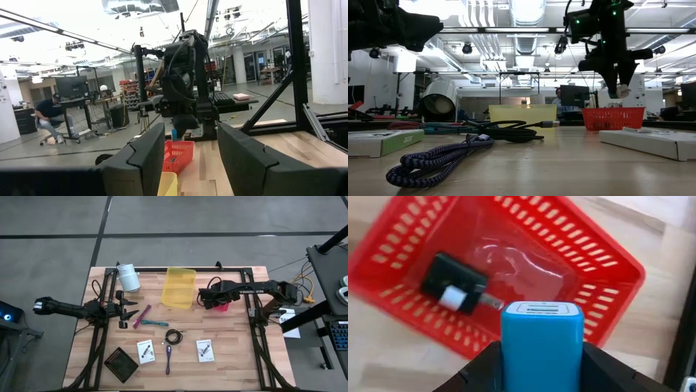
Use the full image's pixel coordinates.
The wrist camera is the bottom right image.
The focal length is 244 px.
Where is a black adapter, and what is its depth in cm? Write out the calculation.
Pixel: (454, 285)
Endpoints: (452, 309), (474, 269)
Size in the image = sqrt((474 - 452)**2 + (309 - 269)**2) = 46 px
Real size ~ 3.1 cm
Depth = focal length * real size / size in the image = 244 * 3.1 / 46 = 16.4 cm
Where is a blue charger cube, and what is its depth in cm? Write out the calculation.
Pixel: (543, 352)
Endpoints: (502, 362), (581, 362)
Size in the image = 581 - 502 = 79 px
Real size ~ 2.9 cm
Depth = focal length * real size / size in the image = 244 * 2.9 / 79 = 9.0 cm
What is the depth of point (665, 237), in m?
0.235
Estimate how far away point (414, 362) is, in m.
0.193
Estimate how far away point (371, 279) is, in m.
0.146
